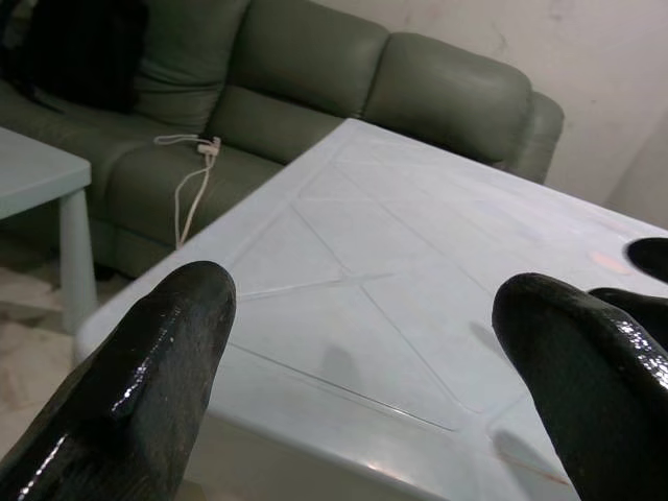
Query: Distance to the surface at (50, 311) exceeds distance to the surface at (290, 386) by how much (centimetres)?
Result: Looks like 89.1 centimeters.
Query: Estimate the distance between the camera and the surface at (280, 321). Answer in centimetres.
Result: It's about 22.1 centimeters away.
Query: ok so the surface at (285, 272) and the surface at (340, 165), which one is further away from the camera in this shot
Result: That's the surface at (340, 165).
Query: From the camera, how far is the surface at (389, 456) (centimetres)?
Result: Roughly 17.1 centimeters.
Query: How far away does the surface at (453, 244) sit from the point where this was shot (centimetres)?
Result: Looks like 39.9 centimeters.
